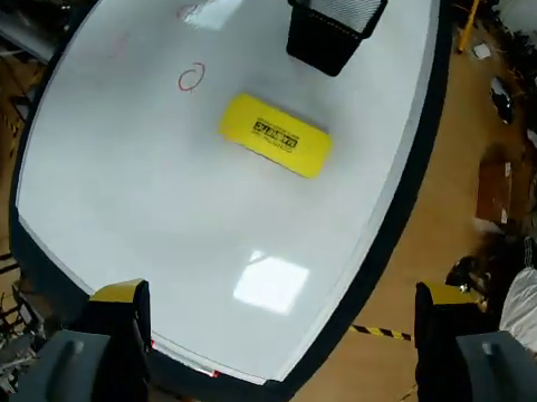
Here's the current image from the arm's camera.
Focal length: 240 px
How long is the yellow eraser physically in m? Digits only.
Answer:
0.113
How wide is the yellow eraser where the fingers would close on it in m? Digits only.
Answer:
0.048
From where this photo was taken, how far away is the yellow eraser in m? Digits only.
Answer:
0.231
